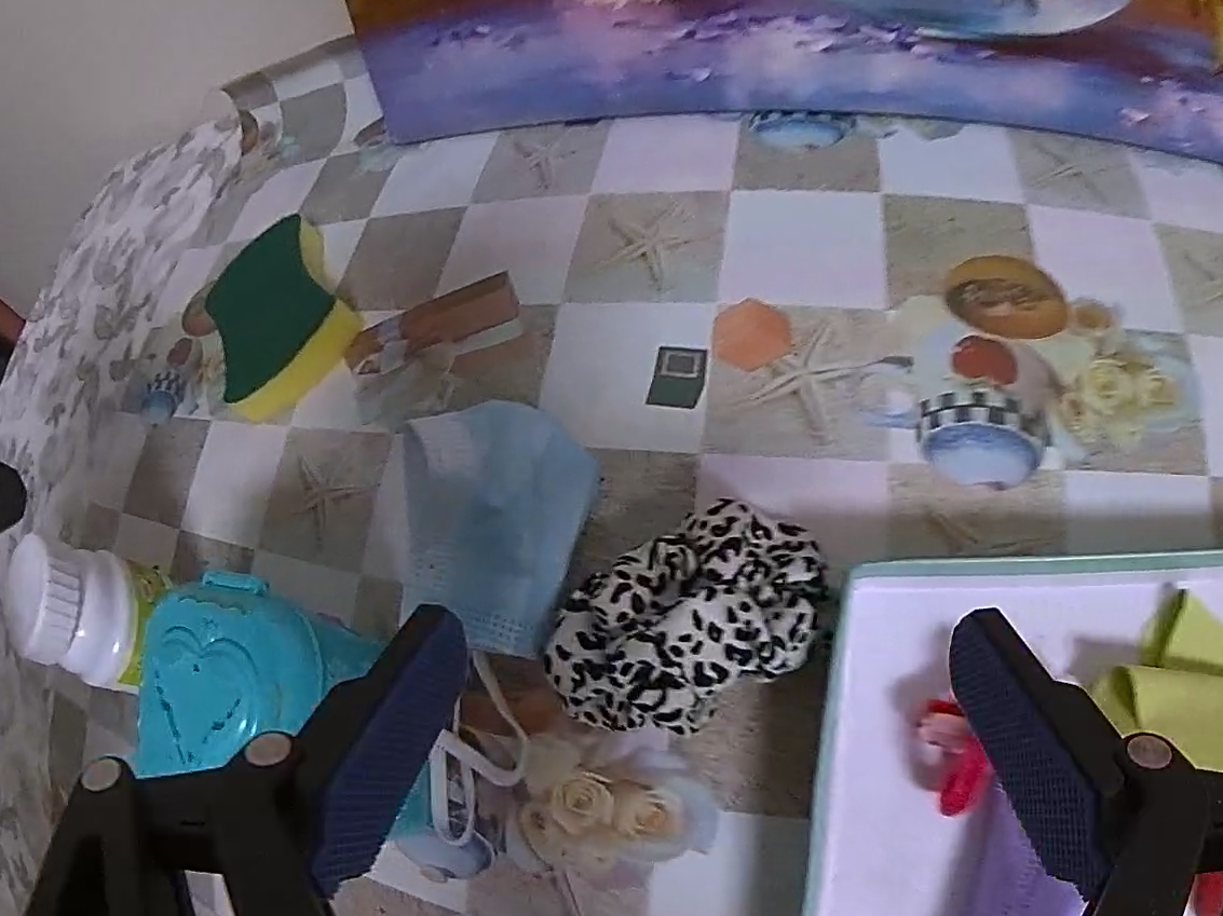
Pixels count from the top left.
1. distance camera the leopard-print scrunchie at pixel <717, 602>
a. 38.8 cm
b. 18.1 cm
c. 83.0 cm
b
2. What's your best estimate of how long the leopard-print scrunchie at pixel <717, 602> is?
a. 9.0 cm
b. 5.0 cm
a
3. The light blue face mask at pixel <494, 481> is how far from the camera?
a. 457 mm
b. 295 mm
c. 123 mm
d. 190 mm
d
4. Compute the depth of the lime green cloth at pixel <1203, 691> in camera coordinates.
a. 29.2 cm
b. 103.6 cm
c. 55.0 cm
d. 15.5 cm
d
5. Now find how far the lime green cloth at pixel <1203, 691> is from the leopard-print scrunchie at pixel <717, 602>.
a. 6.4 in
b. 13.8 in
a
